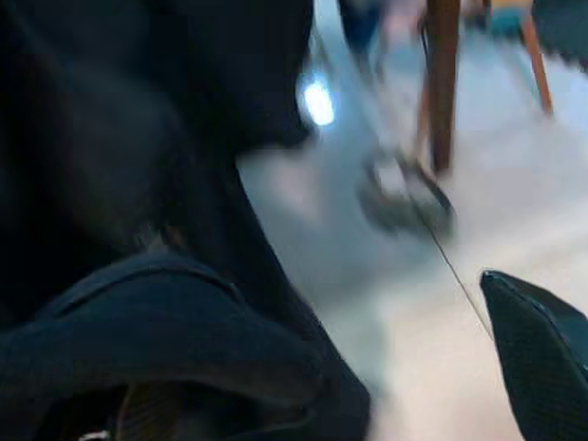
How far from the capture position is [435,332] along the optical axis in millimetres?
866

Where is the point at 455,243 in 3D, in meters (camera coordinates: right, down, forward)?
(0.320, 0.045, 0.947)

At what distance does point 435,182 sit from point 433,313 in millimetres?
292

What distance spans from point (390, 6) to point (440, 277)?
517mm

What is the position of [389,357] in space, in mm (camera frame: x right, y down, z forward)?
(173, 250, 875)

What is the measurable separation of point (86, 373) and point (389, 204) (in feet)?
3.26

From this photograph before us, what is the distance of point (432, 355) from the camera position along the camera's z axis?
84.9cm

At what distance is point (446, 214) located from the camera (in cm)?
97.9

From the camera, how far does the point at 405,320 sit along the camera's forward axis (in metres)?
0.90

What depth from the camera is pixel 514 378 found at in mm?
92

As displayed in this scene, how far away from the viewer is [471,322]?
857mm

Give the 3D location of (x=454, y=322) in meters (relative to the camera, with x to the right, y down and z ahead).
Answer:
(0.290, 0.183, 0.866)

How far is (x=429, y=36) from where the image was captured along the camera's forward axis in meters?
0.85

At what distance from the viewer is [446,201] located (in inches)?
38.79

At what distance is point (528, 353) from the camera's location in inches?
3.46
